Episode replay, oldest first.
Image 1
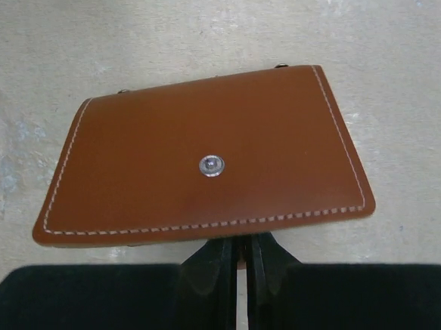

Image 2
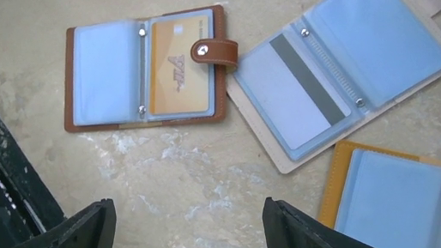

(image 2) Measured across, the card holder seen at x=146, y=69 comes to 102 mm.
